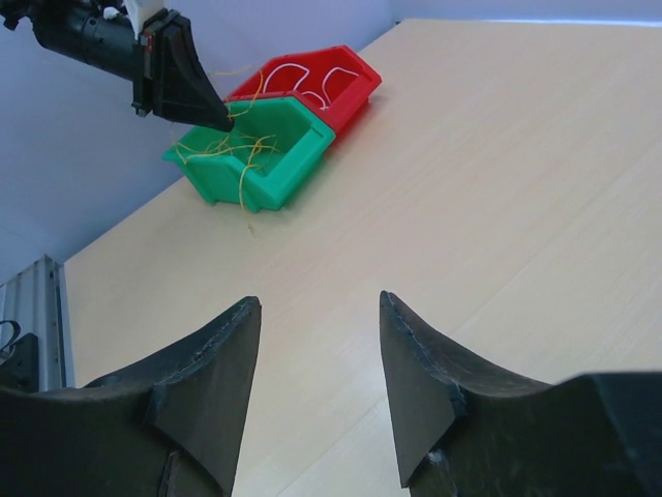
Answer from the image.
Input: What depth would a depth sensor at the camera report for point 367,110?
Output: Roughly 54.9 cm from the viewpoint.
Input: depth of point 374,360
Output: Approximately 29.7 cm.
Input: Distance, point 137,138 to point 374,360?
Output: I'd say 53.3 cm.
Input: Identify the one closer to the camera: point 182,197 or point 146,309.
Output: That would be point 146,309.
Input: Less than 30 cm between the lens and point 137,138?
Output: No.
